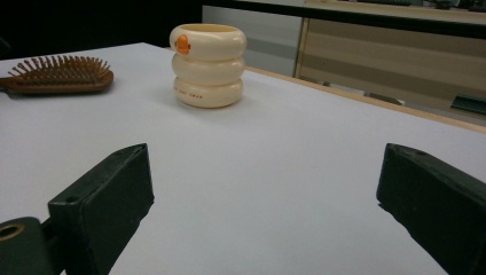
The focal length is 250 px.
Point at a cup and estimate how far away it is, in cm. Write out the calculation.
Pixel: (208, 64)
Endpoints: (172, 66), (244, 66)
Size in pixels = 244 - 172 = 72 px
Real size: about 9.7 cm
Distance = focal length * real size / size in pixels = 250 * 9.7 / 72 = 33.7 cm
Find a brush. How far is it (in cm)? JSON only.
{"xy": [61, 73], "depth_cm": 36.5}
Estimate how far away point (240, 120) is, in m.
0.32
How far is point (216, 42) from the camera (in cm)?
30.2
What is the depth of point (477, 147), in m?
0.30
